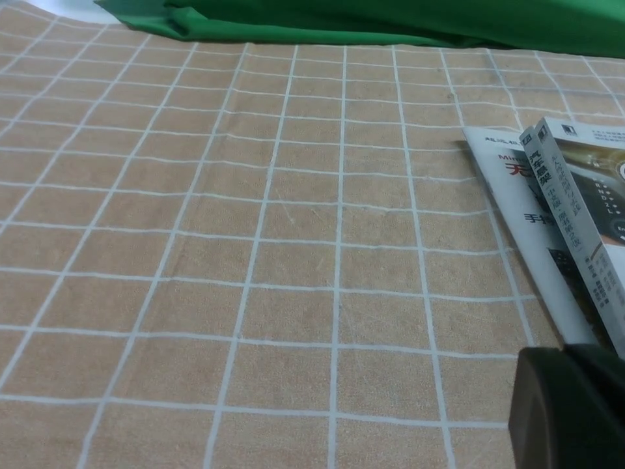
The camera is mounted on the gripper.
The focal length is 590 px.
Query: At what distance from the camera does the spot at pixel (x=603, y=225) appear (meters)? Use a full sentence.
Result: The z-distance from the camera to the spot at pixel (x=603, y=225) is 0.314 meters.
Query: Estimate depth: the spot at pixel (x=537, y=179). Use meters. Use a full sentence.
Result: The spot at pixel (x=537, y=179) is at a depth of 0.388 meters.
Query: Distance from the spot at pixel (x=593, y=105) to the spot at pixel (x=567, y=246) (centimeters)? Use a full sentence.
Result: In the real scene, the spot at pixel (x=567, y=246) and the spot at pixel (x=593, y=105) are separated by 21.8 centimeters, point to point.
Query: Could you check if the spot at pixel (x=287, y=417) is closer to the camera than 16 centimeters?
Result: no
